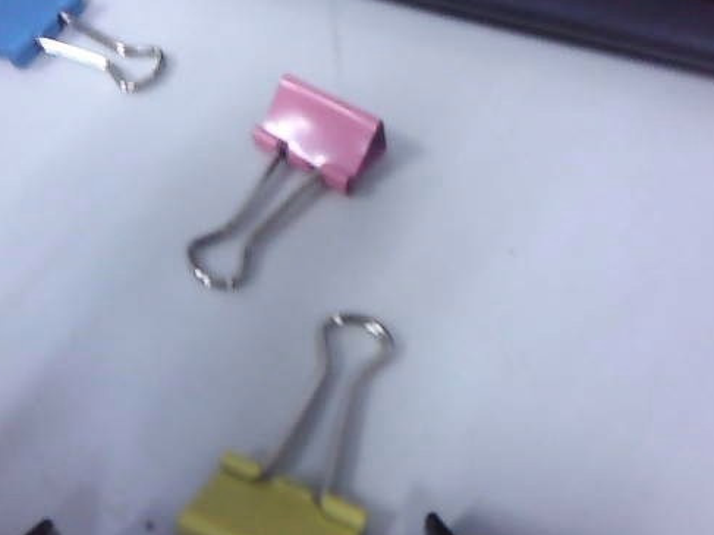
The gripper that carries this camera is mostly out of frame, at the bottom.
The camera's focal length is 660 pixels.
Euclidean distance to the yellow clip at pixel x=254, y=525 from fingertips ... 0.6 cm.
